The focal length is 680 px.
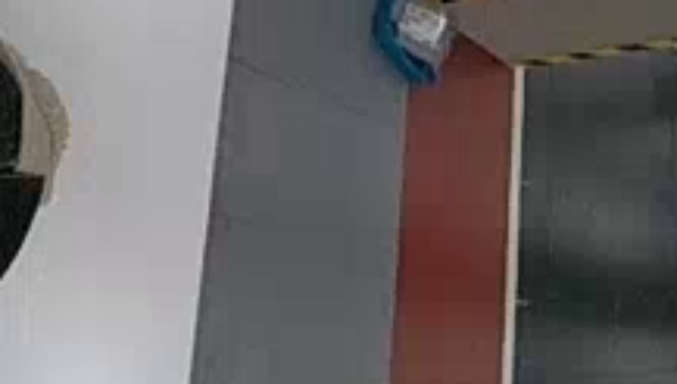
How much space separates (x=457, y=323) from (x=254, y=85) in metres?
1.298

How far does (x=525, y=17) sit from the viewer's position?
2.498m

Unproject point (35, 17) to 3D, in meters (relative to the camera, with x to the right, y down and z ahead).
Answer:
(-0.190, -0.109, 0.403)

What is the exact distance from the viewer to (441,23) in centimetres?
220.6

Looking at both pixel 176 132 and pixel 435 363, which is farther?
pixel 435 363

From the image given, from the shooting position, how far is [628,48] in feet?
8.898

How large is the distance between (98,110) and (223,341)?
4.092ft

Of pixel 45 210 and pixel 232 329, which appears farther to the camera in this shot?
pixel 232 329

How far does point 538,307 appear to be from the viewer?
3203 millimetres

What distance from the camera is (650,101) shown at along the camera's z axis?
504.9cm

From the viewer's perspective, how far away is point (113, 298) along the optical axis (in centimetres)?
44.5

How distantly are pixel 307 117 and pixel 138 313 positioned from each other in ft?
4.803

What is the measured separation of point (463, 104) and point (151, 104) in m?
2.294

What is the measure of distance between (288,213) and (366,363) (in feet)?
1.875

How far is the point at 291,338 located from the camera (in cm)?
181.4

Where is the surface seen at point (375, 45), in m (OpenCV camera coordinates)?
(0.115, -0.473, 2.193)

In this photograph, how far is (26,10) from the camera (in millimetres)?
398

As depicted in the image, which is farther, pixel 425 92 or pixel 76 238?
pixel 425 92

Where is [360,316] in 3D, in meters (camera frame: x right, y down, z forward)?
(0.059, 0.373, 2.064)

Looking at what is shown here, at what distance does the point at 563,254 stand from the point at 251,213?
2.232 meters

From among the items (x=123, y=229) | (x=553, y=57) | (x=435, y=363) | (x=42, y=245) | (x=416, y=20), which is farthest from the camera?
(x=553, y=57)

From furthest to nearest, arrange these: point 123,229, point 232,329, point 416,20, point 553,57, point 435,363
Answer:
point 553,57
point 435,363
point 416,20
point 232,329
point 123,229

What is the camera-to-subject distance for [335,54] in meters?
2.013
